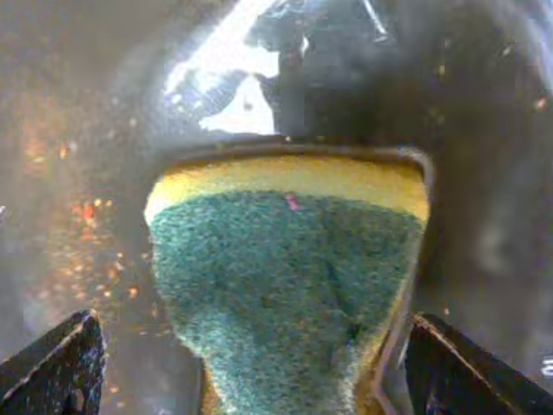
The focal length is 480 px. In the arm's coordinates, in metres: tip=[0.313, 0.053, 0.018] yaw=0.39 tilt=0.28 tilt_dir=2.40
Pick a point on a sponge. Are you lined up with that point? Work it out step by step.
Sponge: pixel (287, 266)
Spot straight below the gripper: (252, 337)
Offset right in the image ≈ 0.008 m
Offset up in the image ≈ 0.016 m
Image right, in the arm's axes = (cos(yaw), sin(yaw)) = (cos(0.39), sin(0.39)) = (0.925, 0.380)
Image up, in the arm's axes = (-sin(yaw), cos(yaw)) = (-0.380, 0.925)
Move = offset right × image right + offset up × image up = 0.008 × (0.925, 0.380) + 0.016 × (-0.380, 0.925) = (0.001, 0.018) m
Goal = tip + move = (0.313, 0.053) + (0.001, 0.018) = (0.314, 0.071) m
Distance to move = √(0.001² + 0.018²) = 0.018 m
Lined up (within 0.02 m)? 0.018 < 0.02, so yes
